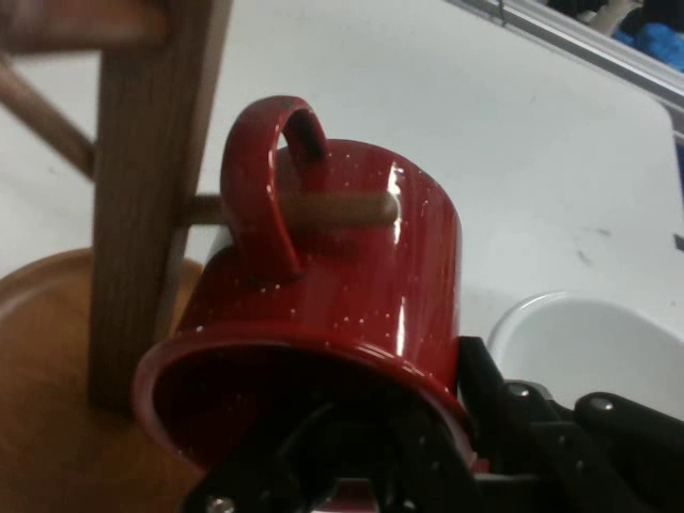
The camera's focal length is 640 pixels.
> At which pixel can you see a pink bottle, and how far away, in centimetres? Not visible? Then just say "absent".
absent
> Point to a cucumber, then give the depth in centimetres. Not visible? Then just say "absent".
absent
> Has the spot at pixel [43, 105] got more than 9.5 centimeters of space between it and the camera?
yep
> Estimate, in the real 3D scene, the distance from the post at [151, 204] to the spot at pixel [568, 293]. Not visible? Then just say "absent".
about 23.1 centimeters
